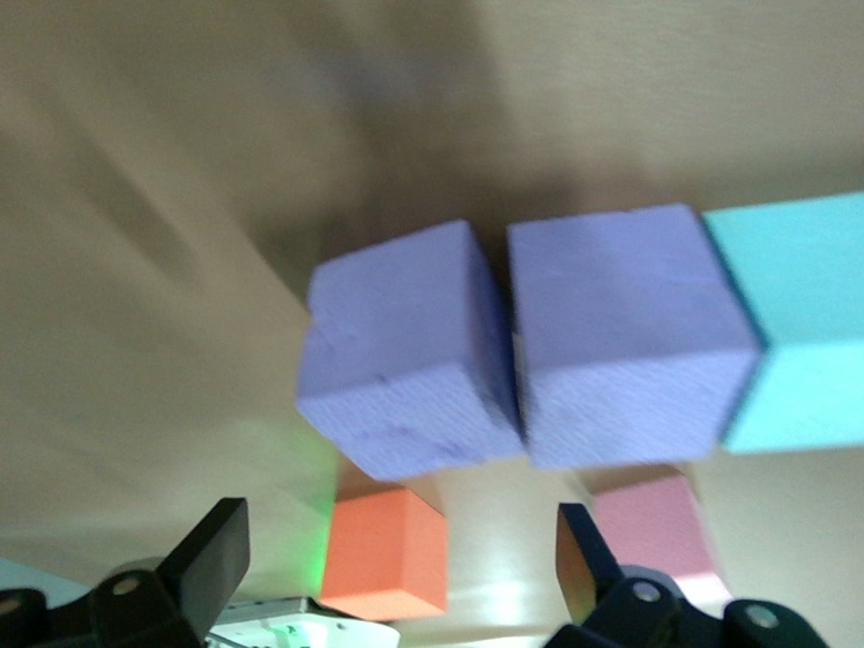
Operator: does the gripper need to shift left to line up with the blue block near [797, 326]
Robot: No
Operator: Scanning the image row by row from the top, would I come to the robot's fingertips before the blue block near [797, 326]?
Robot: No
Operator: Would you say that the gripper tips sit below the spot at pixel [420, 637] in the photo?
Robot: No
